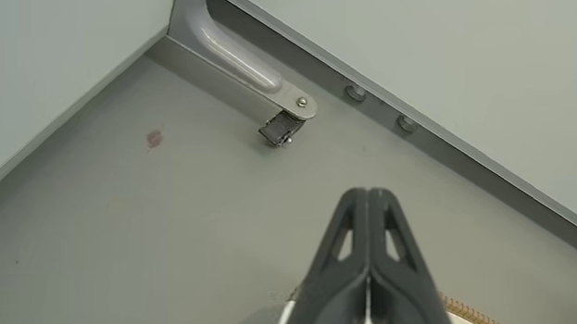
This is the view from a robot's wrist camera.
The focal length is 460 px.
So how far is the spot at (538,119) from the spot at (484,161)? Answer in metres. That's roughly 0.114 metres.
How far does the camera sit from the spot at (560,12)? Answer in metres. Around 0.505 metres.
Check which of the spot at (484,161) and the spot at (418,9) is farther from the camera. The spot at (484,161) sits farther back.
